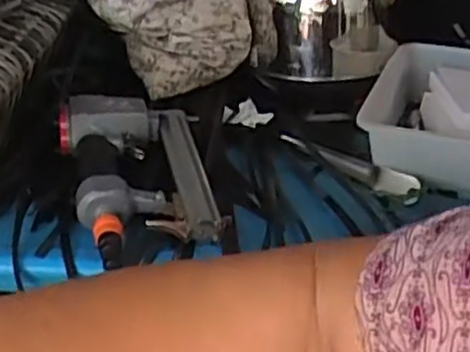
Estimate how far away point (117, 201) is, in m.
0.716
